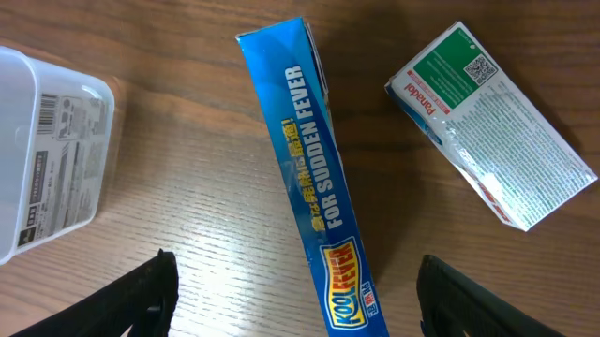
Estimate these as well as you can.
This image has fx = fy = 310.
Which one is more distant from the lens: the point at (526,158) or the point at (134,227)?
point at (134,227)
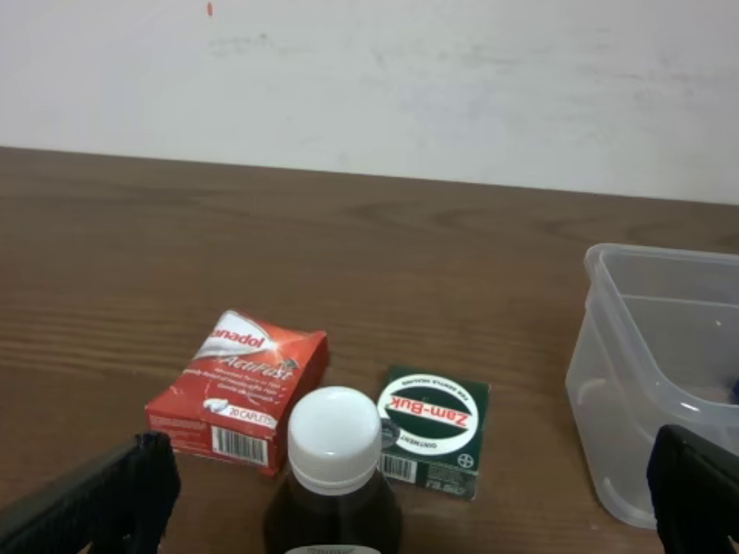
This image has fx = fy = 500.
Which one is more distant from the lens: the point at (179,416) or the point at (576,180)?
point at (576,180)
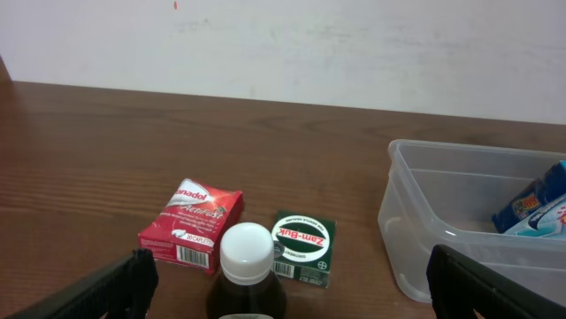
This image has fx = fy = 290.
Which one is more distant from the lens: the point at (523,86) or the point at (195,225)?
point at (523,86)
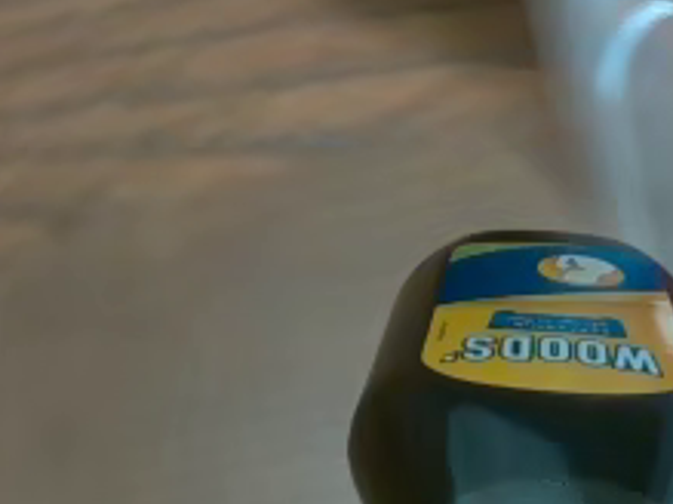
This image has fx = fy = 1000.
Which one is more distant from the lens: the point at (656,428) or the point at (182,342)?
point at (182,342)
